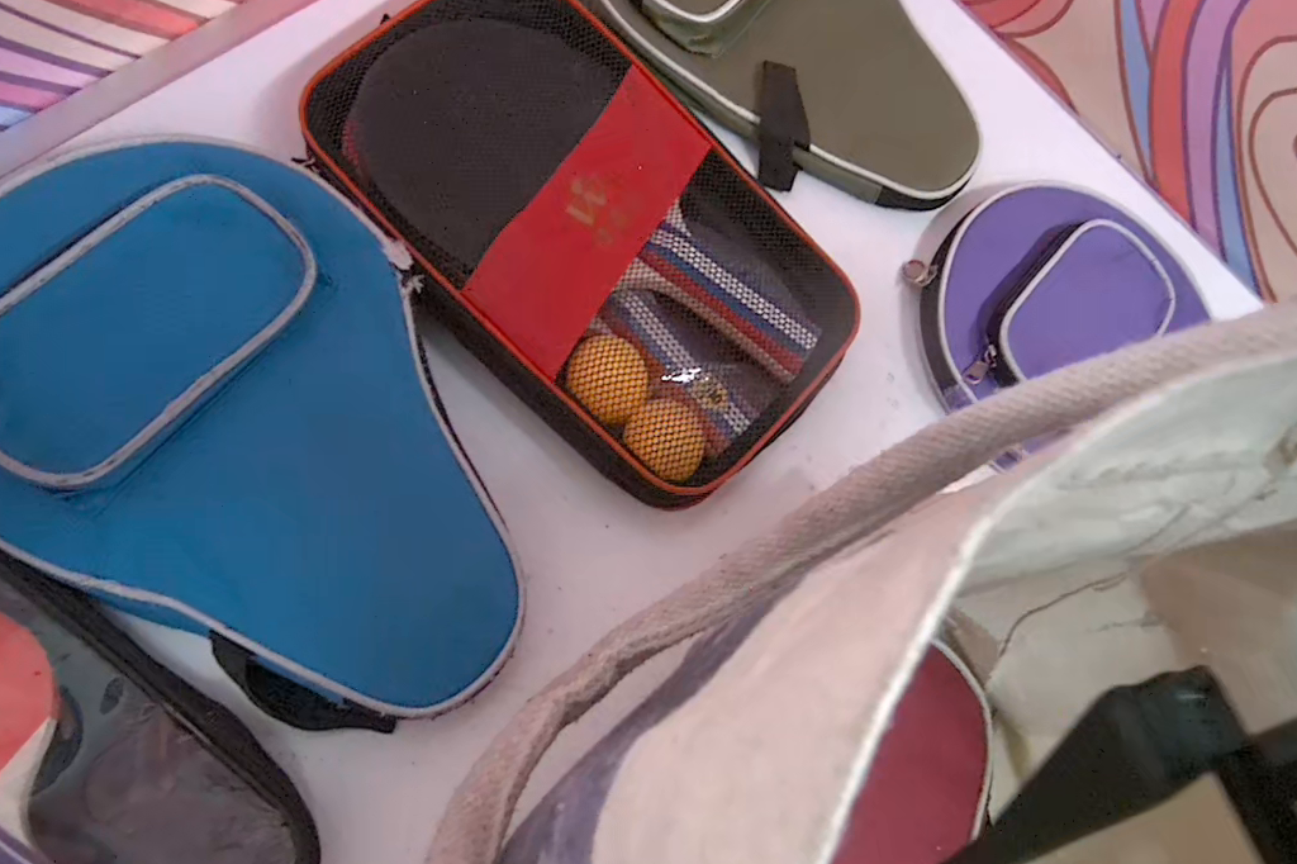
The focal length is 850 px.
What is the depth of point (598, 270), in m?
0.430
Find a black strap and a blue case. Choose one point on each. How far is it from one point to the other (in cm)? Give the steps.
Black strap: pixel (278, 696), depth ~ 36.0 cm
Blue case: pixel (169, 416), depth ~ 35.3 cm
Offset in the image plane ~ 11.8 cm
Depth offset = 36.0 - 35.3 = 0.7 cm
Total distance = sqrt(offset in the image plane**2 + depth offset**2) = sqrt(11.8**2 + 0.7**2) = 11.8 cm
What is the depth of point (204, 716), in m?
0.342
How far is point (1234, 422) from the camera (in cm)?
14.8
